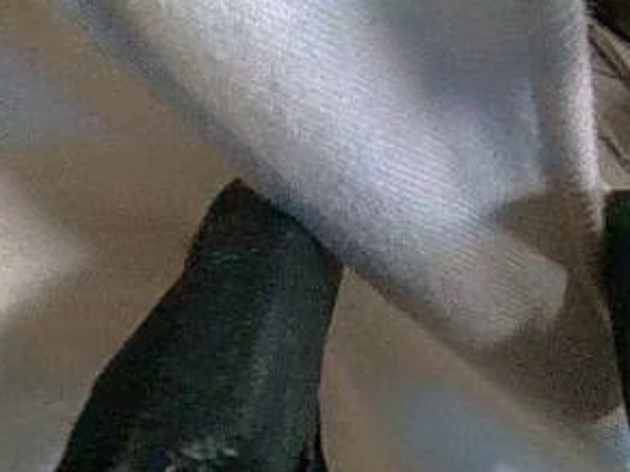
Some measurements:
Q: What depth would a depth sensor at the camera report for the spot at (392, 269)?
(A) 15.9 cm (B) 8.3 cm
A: B
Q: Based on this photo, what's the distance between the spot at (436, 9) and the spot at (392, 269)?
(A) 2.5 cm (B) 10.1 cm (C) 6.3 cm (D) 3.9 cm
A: A
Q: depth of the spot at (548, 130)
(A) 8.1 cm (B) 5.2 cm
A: A
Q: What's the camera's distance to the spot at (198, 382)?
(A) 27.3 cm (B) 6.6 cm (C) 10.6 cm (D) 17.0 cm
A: B
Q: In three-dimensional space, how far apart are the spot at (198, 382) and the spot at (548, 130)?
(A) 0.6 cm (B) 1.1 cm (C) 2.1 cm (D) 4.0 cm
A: D
